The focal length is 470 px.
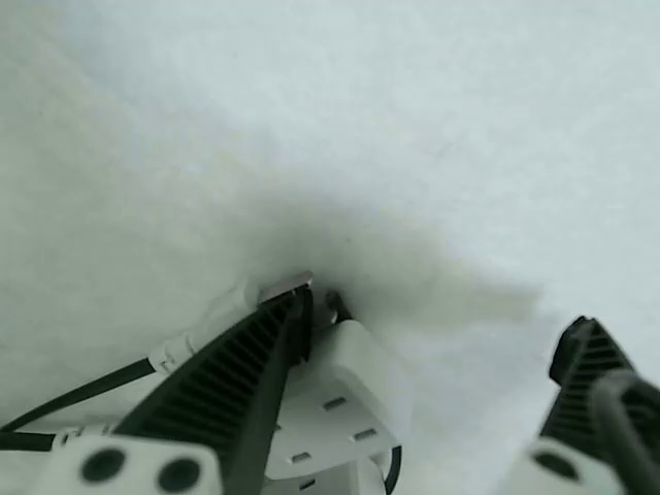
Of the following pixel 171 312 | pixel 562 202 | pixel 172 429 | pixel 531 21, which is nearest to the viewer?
pixel 172 429

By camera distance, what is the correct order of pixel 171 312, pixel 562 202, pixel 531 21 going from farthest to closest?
pixel 171 312 → pixel 562 202 → pixel 531 21

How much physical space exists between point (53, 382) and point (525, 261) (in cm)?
17.6

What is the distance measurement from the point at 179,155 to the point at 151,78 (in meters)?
0.020

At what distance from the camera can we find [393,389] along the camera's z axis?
0.463 feet

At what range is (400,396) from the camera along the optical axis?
0.466ft

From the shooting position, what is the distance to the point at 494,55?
11.0 cm

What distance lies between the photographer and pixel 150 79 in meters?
0.114

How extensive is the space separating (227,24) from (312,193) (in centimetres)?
4.7

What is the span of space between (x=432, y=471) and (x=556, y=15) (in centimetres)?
19.1

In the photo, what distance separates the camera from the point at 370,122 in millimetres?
120

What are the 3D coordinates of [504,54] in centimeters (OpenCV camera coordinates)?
(4.2, -4.4, 11.0)

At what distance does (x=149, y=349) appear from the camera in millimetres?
169

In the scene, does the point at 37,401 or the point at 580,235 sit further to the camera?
the point at 37,401

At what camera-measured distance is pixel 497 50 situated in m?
0.110

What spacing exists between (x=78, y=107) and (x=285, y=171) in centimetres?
5.4

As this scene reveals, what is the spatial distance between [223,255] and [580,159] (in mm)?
104

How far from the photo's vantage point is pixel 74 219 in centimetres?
13.7

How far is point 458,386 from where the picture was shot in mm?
180

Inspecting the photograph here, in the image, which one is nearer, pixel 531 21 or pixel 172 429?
pixel 172 429

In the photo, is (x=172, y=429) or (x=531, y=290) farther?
(x=531, y=290)

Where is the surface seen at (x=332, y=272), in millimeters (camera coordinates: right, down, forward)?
(3, 10, 148)

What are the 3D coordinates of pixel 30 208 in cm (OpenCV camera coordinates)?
(-8.4, -1.0, 13.5)
